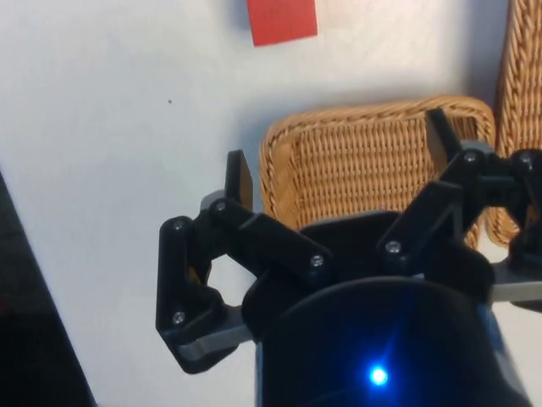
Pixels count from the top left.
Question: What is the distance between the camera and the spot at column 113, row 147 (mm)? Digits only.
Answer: 481

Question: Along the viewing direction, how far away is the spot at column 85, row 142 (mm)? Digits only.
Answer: 476

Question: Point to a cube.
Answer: column 284, row 20

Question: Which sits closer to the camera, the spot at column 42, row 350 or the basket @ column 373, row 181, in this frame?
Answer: basket @ column 373, row 181

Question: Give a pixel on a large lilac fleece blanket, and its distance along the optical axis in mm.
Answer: Not in frame

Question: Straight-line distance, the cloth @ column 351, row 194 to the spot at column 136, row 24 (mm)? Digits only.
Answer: Not visible

